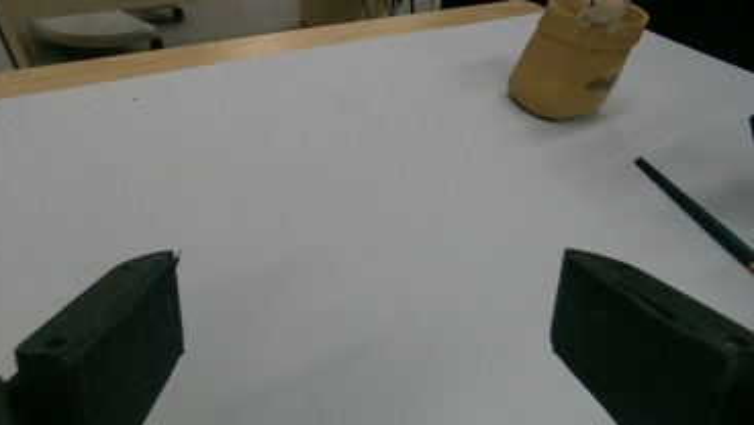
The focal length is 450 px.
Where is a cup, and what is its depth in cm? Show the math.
Pixel: (575, 70)
Opposite edges: (534, 33), (617, 76)
Size in pixels = √((617 − 534)² + (76 − 33)²) = 93 px
True size ≈ 7.3 cm
Distance = focal length × true size ÷ size in pixels = 450 × 7.3 ÷ 93 = 35.3 cm
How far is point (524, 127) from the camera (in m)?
0.36
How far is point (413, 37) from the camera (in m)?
0.47
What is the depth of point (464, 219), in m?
0.28
